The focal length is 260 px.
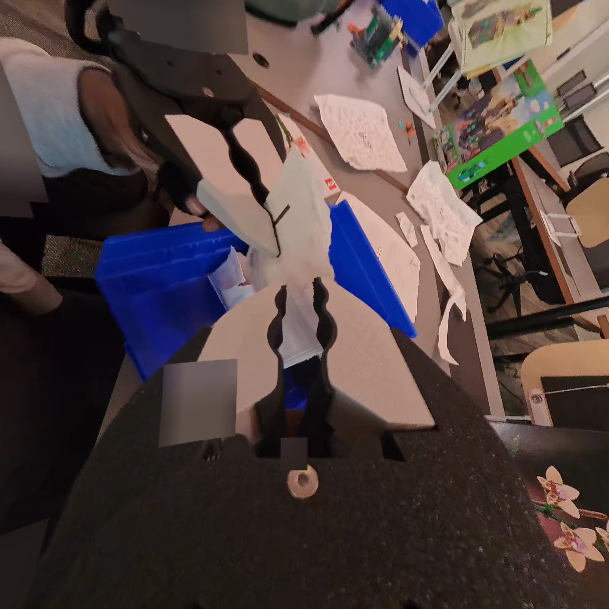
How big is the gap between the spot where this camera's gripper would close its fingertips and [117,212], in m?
0.328

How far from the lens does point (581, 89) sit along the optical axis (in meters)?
3.773

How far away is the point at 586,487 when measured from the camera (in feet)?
0.814

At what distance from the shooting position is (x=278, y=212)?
143 mm

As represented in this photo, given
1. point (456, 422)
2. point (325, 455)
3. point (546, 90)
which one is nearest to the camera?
point (456, 422)

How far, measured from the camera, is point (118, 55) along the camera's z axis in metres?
0.141

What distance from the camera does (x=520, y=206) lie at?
174.1 centimetres

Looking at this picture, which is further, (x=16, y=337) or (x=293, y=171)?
(x=16, y=337)

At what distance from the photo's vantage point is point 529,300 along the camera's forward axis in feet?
9.604

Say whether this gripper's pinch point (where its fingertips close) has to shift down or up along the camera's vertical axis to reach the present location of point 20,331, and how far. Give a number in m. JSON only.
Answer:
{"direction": "down", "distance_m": 0.039}

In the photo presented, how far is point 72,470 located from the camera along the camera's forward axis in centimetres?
29.0

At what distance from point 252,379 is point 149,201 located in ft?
1.281

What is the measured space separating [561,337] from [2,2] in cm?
498.4

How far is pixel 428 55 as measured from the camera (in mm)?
3175

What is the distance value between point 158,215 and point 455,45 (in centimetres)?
102.4

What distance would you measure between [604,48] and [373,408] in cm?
662.2

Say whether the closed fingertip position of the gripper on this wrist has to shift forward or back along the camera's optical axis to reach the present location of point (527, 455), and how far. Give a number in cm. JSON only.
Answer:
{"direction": "forward", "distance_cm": 13.4}

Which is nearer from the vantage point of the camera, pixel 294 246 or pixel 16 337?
pixel 294 246

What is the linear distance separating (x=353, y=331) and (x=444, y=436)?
4.1cm

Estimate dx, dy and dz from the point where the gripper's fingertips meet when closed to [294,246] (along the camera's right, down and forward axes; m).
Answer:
(-0.004, -0.022, 0.000)

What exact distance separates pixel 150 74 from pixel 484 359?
754 mm

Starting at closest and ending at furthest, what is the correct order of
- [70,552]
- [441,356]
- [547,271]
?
[70,552], [441,356], [547,271]

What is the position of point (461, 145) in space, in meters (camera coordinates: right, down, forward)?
(0.475, -0.482, 0.776)

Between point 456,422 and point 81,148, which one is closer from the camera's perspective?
point 456,422

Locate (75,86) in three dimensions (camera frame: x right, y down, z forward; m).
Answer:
(-0.158, -0.151, 0.177)

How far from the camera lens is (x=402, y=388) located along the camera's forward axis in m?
0.072

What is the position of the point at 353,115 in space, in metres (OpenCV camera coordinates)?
(0.115, -0.440, 0.594)
